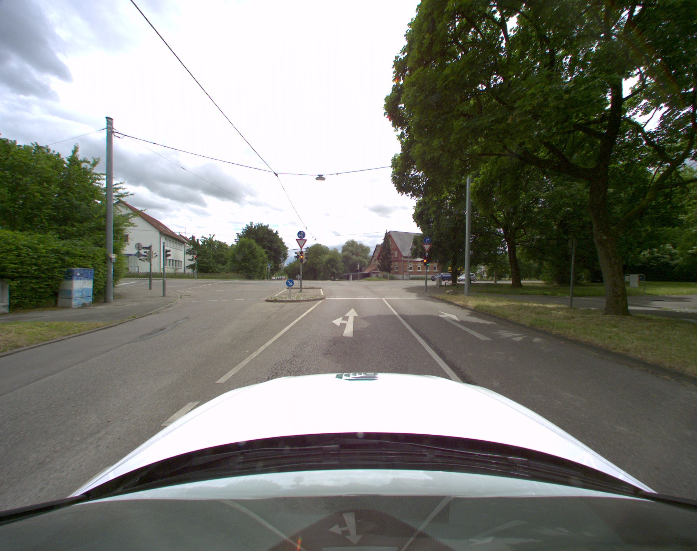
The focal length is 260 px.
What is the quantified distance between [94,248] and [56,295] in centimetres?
234

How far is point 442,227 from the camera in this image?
2089 cm

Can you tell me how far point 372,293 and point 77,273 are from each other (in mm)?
15525

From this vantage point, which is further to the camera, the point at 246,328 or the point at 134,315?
the point at 134,315

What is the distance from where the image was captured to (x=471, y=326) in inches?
302

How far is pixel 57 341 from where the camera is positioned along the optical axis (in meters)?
5.89

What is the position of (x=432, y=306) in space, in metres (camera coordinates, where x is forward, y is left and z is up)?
(12.38, -3.77, -1.54)

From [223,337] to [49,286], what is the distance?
9.75m

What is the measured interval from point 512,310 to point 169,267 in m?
52.0

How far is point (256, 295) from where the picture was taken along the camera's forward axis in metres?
17.0

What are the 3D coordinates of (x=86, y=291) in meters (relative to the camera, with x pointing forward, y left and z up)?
(11.41, 11.70, -0.77)

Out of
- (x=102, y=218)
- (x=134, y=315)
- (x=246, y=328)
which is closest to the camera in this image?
(x=246, y=328)

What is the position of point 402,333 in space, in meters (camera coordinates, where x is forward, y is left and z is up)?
(6.62, -1.26, -1.49)

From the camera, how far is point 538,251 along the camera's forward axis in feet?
78.4

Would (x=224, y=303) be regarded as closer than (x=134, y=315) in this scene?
No

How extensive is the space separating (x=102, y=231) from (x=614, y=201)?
32158 mm

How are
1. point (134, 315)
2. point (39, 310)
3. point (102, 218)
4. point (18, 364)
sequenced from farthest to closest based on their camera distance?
point (102, 218), point (39, 310), point (134, 315), point (18, 364)

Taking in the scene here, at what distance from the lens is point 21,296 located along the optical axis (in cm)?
913

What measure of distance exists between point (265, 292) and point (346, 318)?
12230 mm

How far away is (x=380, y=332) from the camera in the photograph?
262 inches

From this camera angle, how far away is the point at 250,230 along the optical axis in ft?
211

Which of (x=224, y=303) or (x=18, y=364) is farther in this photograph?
(x=224, y=303)

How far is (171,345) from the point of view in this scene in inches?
222
